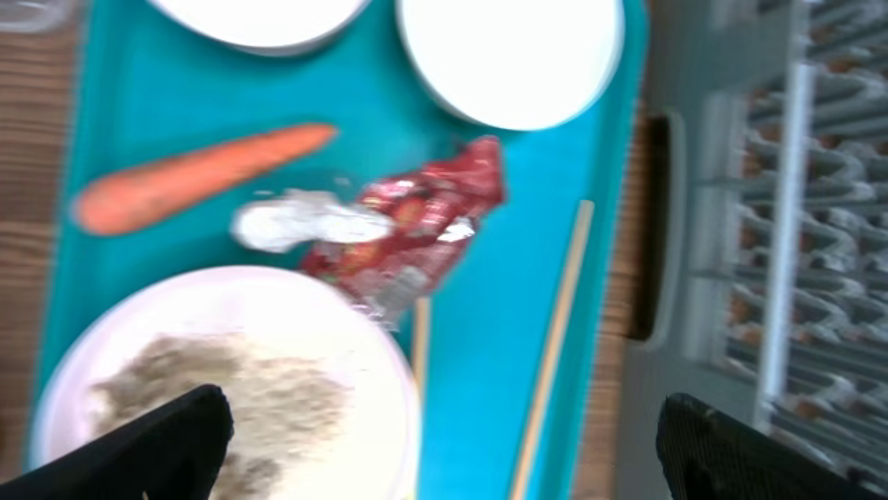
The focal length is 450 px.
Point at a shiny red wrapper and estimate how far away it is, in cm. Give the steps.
Location: (439, 199)
Edge pixels: (349, 295), (492, 136)
Size in pixels = sqrt((492 - 349)^2 + (295 - 136)^2) = 214 px
Physical size ≈ 11.2 cm
Distance from the camera = focal length * physical size / size in pixels = 450 * 11.2 / 214 = 23.6 cm
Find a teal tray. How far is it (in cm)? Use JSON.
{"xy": [181, 95], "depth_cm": 23.9}
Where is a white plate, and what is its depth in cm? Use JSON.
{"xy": [516, 57], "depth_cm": 23.1}
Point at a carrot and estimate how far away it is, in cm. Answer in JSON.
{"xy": [153, 189], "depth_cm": 21.6}
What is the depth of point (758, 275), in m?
0.228
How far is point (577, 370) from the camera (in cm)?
29.5
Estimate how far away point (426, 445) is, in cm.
28.4
